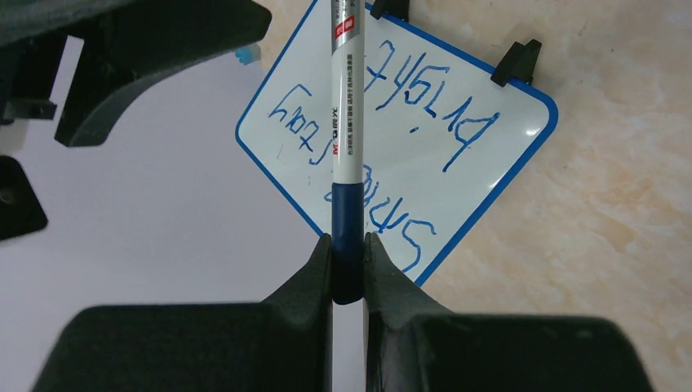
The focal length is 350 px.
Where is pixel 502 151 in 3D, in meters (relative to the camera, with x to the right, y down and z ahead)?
(0.116, -0.035, 0.271)

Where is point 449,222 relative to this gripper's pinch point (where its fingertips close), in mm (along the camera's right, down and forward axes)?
(78, 2, 134)

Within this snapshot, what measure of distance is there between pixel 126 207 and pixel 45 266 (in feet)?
0.483

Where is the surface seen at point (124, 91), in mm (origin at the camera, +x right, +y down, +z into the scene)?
(-104, -48, 160)

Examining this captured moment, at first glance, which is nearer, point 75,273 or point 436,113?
point 436,113

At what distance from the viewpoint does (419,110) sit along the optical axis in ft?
1.029

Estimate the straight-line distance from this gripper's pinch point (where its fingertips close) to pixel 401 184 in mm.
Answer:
170

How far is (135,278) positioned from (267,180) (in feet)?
0.945

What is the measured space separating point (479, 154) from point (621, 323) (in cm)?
23.8

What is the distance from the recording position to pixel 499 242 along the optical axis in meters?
0.429

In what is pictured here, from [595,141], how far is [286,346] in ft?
1.011

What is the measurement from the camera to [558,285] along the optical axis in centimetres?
38.5

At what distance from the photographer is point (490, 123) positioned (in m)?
0.279

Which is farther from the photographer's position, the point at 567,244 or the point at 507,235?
the point at 507,235

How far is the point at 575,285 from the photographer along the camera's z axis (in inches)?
14.38

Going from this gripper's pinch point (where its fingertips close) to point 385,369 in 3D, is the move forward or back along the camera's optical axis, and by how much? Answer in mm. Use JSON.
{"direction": "back", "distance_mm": 91}

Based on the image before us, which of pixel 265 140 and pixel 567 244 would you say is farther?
pixel 265 140

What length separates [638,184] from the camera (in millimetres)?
264

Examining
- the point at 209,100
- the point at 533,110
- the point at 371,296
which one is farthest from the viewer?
the point at 209,100

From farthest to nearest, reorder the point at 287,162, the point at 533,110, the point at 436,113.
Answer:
the point at 287,162 > the point at 436,113 > the point at 533,110

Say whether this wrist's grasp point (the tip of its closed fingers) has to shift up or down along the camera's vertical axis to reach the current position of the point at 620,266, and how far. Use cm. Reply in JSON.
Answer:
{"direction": "down", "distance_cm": 4.3}

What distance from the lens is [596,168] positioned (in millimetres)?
283

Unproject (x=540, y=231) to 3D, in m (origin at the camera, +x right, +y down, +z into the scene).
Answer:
(0.197, 0.037, 0.366)

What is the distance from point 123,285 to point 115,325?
2.238 ft

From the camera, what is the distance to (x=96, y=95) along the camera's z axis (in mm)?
159

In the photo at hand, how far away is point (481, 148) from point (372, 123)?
10.6 centimetres

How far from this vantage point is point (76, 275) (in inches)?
22.69
